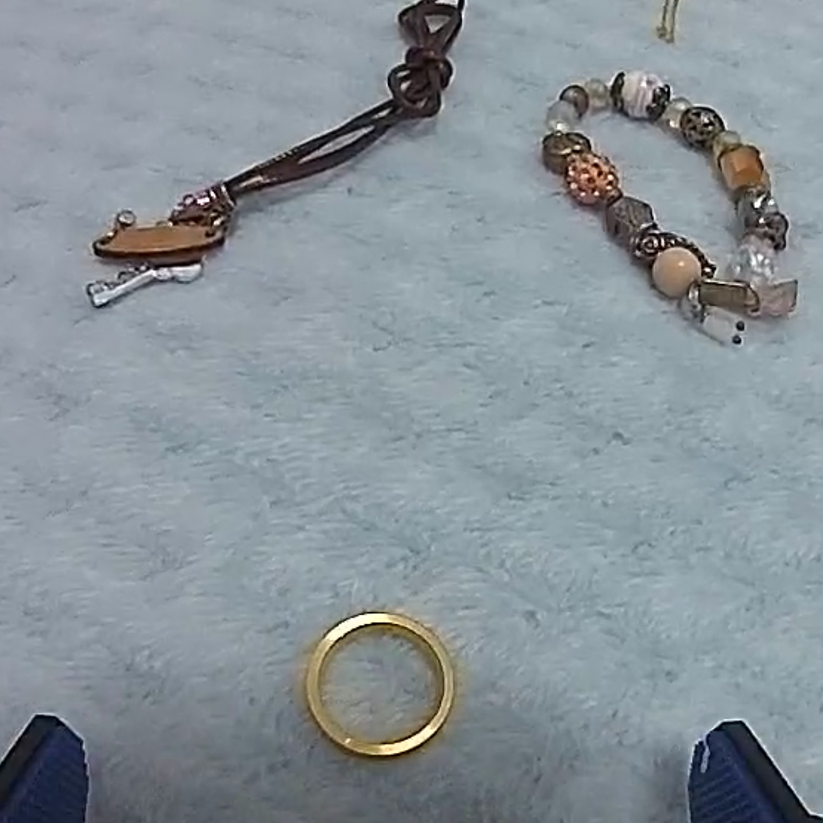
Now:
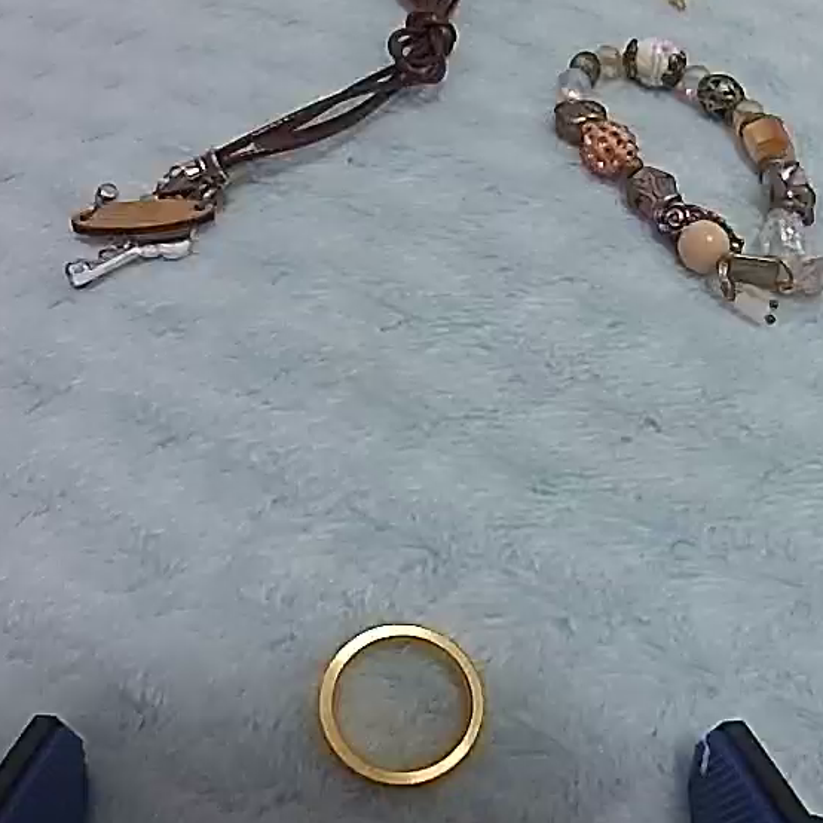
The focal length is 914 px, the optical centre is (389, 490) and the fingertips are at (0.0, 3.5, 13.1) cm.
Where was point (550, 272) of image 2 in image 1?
[532, 296]
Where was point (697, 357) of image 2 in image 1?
[667, 374]
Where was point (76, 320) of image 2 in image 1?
[95, 337]
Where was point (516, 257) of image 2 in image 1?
[501, 282]
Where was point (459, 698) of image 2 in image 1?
[433, 680]
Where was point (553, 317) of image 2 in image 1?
[533, 338]
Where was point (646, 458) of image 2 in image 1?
[614, 467]
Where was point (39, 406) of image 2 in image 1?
[61, 415]
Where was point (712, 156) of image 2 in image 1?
[690, 185]
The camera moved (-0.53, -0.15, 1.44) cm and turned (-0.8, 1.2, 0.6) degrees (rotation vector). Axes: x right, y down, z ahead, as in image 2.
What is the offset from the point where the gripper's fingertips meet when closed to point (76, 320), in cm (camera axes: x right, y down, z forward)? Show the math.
Match in image 1: (95, 337)
Lens distortion: too large to triangulate
Estimated depth ~ 14.9 cm
Right of the camera ~ -5.4 cm
Down from the camera ~ -2.9 cm
From the fingertips = (right, down, depth) - fingertips = (-5.4, -2.9, 14.9) - (0.0, 3.5, 13.1) = (-5.4, -6.4, 1.8) cm
If I closed now, would that point be between the fingertips? no
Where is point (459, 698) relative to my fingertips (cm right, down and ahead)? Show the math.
Match in image 1: (433, 680)
Lens distortion: small
Corrected for the turn = (433, 680) rotated by (0.8, -1.2, -0.6) degrees = (416, 666)
Parallax in x = 416 - 459 = -43 px
Pixels from centre = 416 - 389 = 27 px
Depth = (focal length * move right - pixels from centre * move ahead) / parallax = (914 * (-0.53) - 27 * 1.44) / (-43) = (-484.42 - 38.88) / (-43) = -523.3 / (-43) = 12.2 cm
Right of the camera = (x - centre x) * depth / focal length = (459 - 389) * 12.2 / 914 = 0.9 cm
Down from the camera = (y - centre y) * depth / focal length = (698 - 490) * 12.2 / 914 = 2.8 cm
From the fingertips = (right, down, depth) - fingertips = (0.9, 2.8, 12.2) - (0.0, 3.5, 13.1) = (0.9, -0.7, -0.9) cm
If I closed now, would that point be between the fingertips? yes
